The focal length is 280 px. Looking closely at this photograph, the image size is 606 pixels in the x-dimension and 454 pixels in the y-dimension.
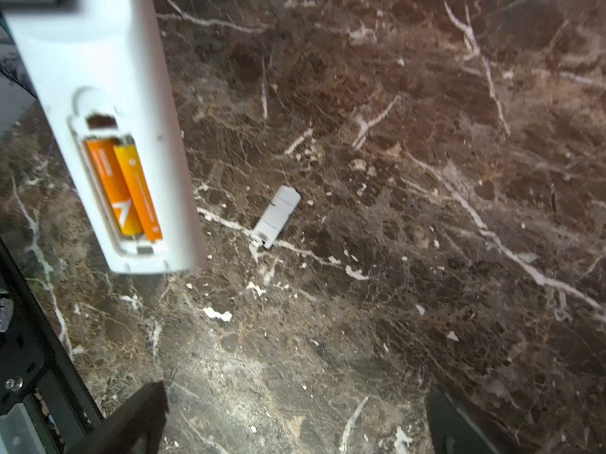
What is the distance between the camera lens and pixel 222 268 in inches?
10.96

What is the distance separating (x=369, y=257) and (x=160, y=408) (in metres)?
0.20

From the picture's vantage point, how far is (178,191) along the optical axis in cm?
12.6

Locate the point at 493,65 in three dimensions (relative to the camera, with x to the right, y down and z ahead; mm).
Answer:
(186, -148, 287)

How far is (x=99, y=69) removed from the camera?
10.2cm

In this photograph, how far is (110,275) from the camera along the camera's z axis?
0.30m

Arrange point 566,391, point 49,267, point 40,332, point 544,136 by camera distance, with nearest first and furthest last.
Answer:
point 566,391 < point 544,136 < point 40,332 < point 49,267

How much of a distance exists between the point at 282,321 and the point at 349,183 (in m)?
0.14

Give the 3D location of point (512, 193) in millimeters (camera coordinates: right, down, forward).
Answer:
(176, -26, 244)

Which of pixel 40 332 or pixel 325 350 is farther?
pixel 40 332

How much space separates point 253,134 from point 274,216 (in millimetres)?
102

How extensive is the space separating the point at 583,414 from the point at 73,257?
487mm

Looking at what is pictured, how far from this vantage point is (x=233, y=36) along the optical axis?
38.5 cm

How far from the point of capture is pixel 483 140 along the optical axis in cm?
26.4

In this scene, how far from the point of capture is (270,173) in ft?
0.99

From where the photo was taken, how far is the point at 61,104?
0.11 meters

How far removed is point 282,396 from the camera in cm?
22.9

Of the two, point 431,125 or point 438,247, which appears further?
point 431,125

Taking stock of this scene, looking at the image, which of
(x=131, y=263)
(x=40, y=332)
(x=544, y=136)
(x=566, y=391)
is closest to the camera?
(x=131, y=263)

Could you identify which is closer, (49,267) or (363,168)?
(363,168)

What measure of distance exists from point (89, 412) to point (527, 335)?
38.6 centimetres

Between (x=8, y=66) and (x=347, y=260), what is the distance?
601 millimetres

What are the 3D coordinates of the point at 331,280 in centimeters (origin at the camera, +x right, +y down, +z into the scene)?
(2.5, 4.5, 25.2)
